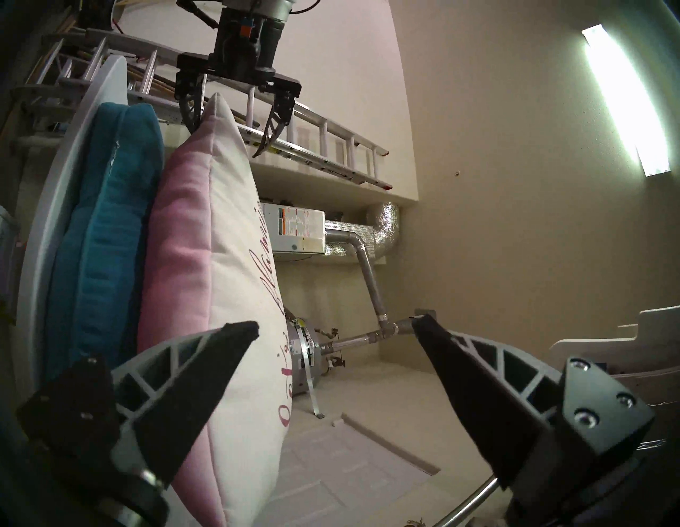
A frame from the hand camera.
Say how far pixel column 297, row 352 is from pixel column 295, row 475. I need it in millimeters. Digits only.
925
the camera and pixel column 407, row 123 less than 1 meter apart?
No
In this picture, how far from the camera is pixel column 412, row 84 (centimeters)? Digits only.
276.7
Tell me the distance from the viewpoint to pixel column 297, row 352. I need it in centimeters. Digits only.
199.6
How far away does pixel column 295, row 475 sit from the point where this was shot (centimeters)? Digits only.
114.5
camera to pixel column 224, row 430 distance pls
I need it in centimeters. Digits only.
12.1
